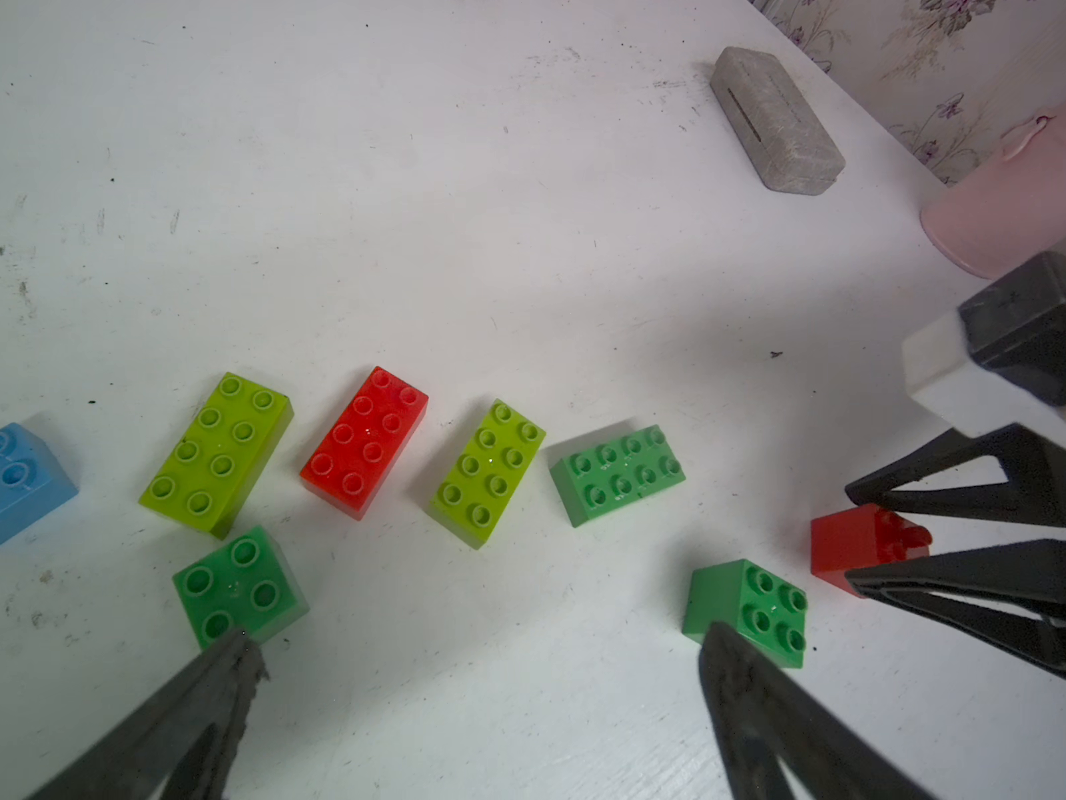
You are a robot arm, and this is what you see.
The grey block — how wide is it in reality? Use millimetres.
Around 70 millimeters

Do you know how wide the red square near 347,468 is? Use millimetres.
Around 32 millimeters

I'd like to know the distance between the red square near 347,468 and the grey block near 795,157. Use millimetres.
Around 446 millimeters

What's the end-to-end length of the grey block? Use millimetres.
Around 171 millimeters

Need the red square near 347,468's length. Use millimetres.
Around 64 millimeters

